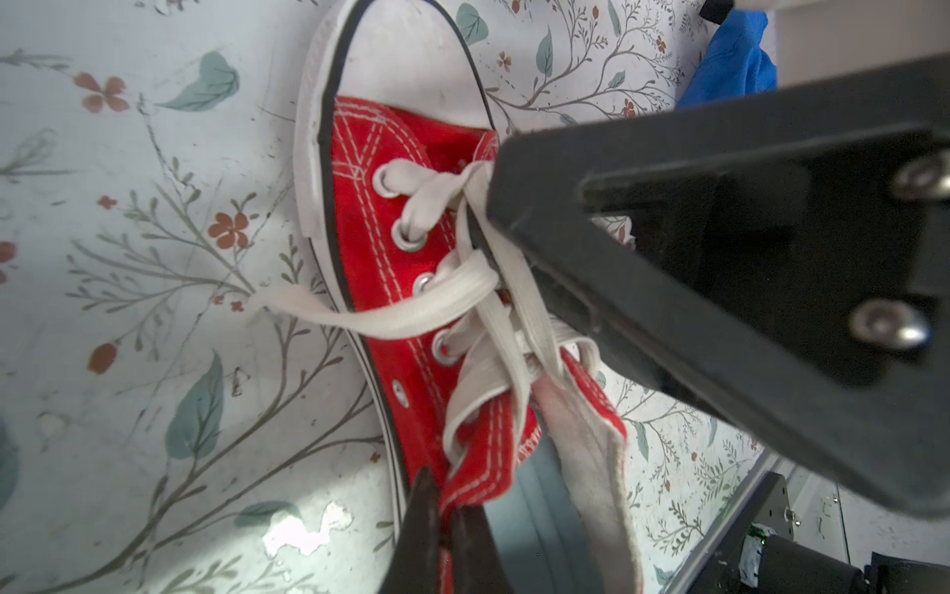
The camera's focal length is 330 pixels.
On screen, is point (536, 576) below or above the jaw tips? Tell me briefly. In the image, point (536, 576) is below the jaw tips.
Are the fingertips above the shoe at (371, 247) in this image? No.
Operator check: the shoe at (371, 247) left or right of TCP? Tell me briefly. Left, judging by the image.
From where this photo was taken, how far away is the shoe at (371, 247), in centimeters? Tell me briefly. Close to 9.6 centimeters.
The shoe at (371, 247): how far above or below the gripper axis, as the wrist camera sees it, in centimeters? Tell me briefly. Approximately 5.6 centimeters up.
